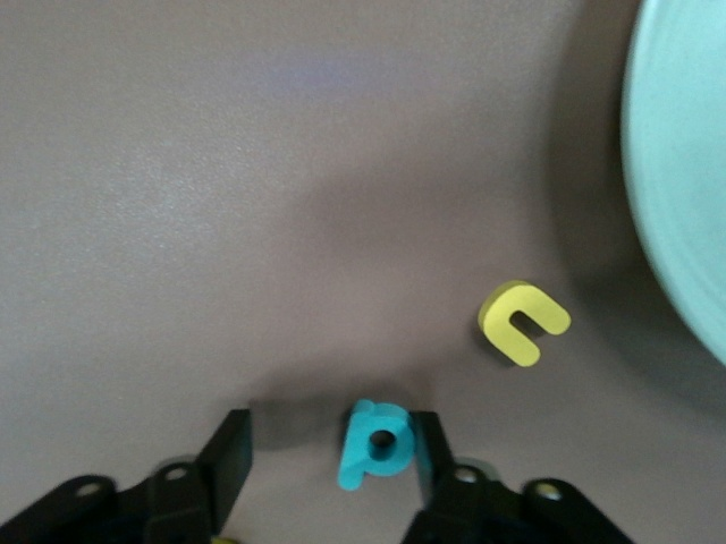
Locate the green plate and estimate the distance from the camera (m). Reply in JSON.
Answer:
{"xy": [681, 170], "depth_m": 0.133}

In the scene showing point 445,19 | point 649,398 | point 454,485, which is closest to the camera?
point 454,485

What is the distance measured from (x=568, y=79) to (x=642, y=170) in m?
0.04

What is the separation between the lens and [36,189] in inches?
5.70

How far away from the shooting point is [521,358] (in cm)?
14.4

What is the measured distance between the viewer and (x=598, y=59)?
0.13 metres

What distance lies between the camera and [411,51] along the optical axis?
0.13 metres

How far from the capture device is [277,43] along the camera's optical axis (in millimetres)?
134

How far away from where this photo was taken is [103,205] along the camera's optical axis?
0.14m

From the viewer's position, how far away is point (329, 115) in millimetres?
138

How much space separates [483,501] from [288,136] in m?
0.12

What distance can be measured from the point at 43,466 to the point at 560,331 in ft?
0.64

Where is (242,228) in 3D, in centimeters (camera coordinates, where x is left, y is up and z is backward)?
(4.1, 1.5, -14.5)

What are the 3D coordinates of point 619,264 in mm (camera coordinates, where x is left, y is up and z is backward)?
(-84, 3, -143)

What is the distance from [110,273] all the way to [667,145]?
0.602ft

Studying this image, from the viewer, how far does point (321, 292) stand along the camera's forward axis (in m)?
0.15

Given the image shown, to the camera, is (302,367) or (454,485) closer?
(454,485)
